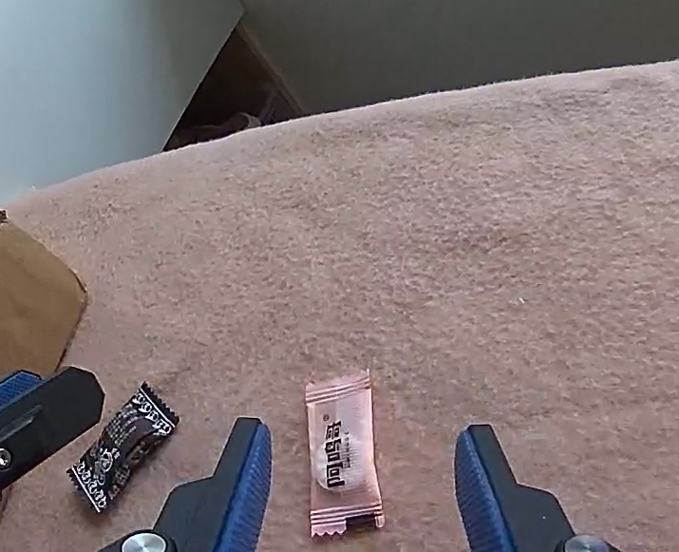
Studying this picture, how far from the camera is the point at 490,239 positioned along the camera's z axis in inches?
7.30

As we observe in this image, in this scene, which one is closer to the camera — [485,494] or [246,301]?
[485,494]

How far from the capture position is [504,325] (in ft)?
0.548

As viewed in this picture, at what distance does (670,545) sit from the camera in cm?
11.2

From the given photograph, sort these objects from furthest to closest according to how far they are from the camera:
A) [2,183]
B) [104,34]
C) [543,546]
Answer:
[104,34] > [2,183] > [543,546]

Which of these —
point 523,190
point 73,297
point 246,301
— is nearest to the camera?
point 523,190

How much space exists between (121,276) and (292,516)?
0.162m

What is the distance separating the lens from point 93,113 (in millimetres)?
536

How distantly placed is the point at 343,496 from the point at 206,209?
156mm

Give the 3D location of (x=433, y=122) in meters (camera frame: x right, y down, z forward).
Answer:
(0.038, -0.062, 0.228)

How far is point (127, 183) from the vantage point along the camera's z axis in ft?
1.045

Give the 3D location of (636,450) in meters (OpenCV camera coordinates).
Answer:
(0.075, 0.044, 0.129)

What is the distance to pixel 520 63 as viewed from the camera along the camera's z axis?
691 mm

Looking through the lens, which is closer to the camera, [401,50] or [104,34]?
[104,34]

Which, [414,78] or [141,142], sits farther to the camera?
[414,78]

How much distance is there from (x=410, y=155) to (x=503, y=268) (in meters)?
0.068

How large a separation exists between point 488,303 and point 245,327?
91 mm

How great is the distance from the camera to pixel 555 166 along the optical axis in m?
0.189

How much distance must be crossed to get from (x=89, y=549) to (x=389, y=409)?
5.12 inches

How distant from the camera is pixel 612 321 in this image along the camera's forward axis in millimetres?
151

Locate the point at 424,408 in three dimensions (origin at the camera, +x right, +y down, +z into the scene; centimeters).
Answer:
(2.4, 3.8, 16.5)

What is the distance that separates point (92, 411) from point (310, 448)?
0.067m

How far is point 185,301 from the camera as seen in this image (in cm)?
23.9
